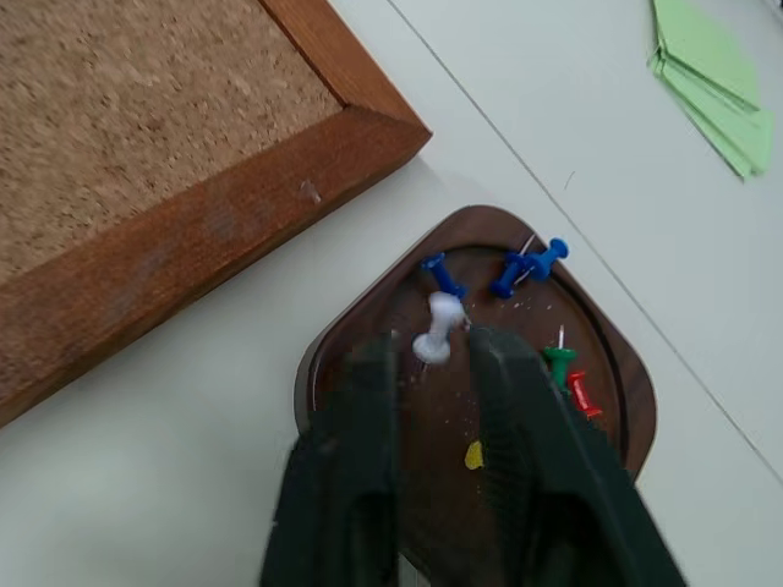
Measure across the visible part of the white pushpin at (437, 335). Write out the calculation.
Actual span ≈ 2.1 cm
Endpoints: (427, 364), (453, 295)
Apparent span = √((453 - 427)² + (364 - 295)²) = 74 px
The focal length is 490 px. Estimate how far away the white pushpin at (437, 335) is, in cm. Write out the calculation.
Depth = focal length × actual span / apparent span = 490 × 2.1 / 74 = 13.9 cm
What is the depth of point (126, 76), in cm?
11.3
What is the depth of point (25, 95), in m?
0.103
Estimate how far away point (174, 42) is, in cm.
12.1
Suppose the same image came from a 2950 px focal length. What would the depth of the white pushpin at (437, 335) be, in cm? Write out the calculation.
Depth = focal length × actual span / apparent span = 2950 × 2.1 / 74 = 83.7 cm
